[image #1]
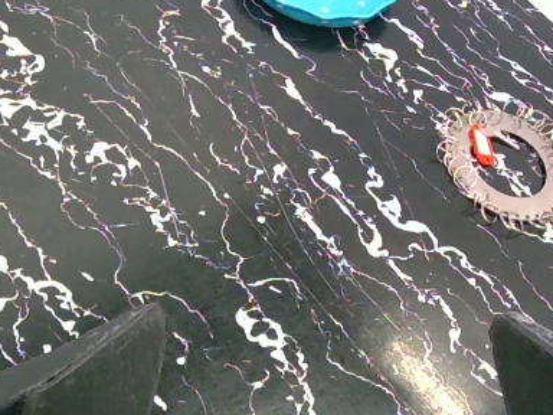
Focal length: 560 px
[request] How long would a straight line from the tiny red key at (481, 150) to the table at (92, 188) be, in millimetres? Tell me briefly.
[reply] About 369 millimeters.
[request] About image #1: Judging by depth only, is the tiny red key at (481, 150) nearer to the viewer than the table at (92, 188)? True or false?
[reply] false
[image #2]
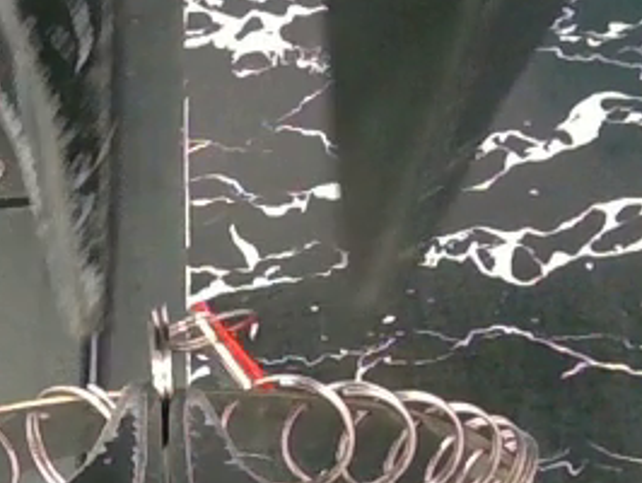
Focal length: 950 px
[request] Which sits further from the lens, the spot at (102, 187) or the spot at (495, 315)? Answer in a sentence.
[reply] The more distant is the spot at (495, 315).
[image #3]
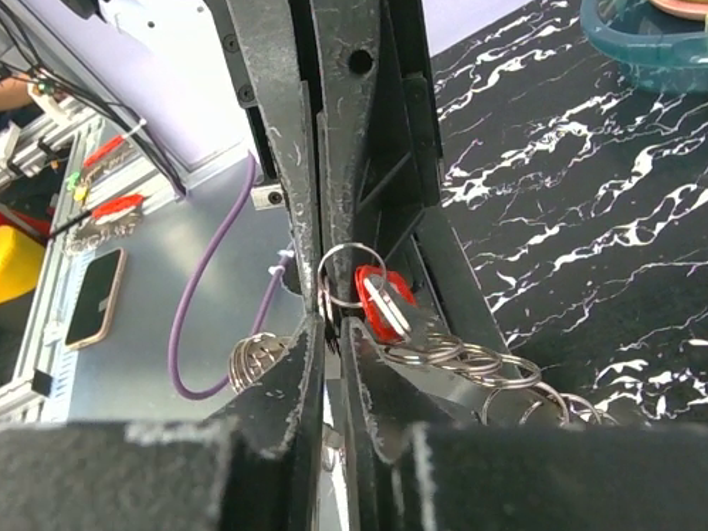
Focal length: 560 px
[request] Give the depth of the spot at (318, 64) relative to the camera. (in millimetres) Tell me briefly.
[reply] Around 177 millimeters.
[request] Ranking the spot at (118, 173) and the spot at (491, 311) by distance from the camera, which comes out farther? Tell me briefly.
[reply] the spot at (118, 173)
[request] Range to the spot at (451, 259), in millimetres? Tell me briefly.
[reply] Around 533 millimeters.
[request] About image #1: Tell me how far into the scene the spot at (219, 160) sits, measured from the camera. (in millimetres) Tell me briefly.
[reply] Approximately 505 millimeters.
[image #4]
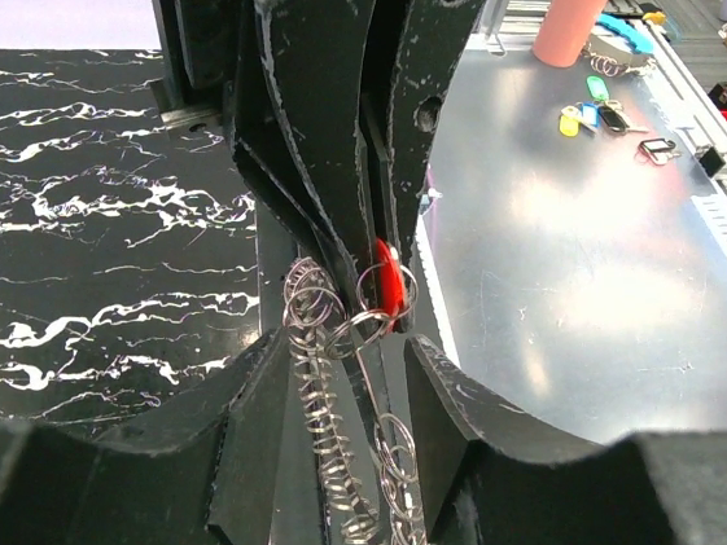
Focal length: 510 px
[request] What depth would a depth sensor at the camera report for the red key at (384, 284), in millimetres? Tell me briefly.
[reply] 149 millimeters from the camera.
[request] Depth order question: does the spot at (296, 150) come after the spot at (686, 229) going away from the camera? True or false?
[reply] false
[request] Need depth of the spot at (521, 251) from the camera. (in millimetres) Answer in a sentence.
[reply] It's 525 millimeters away.
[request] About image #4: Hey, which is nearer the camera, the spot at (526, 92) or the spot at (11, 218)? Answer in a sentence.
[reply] The spot at (11, 218) is nearer.
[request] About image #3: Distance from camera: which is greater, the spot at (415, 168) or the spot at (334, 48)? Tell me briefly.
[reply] Probably the spot at (415, 168).
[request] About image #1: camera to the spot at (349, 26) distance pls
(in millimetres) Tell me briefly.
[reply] About 630 millimeters from the camera.
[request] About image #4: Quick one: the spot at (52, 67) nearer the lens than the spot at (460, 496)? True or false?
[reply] false
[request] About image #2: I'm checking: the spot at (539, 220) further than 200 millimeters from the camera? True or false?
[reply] true
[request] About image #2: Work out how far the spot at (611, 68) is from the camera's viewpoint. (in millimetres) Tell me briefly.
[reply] Looks like 448 millimeters.
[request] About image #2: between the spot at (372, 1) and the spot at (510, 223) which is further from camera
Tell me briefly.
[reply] Farther: the spot at (510, 223)
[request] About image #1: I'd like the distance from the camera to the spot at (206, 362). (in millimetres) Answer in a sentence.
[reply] I'd estimate 407 millimeters.
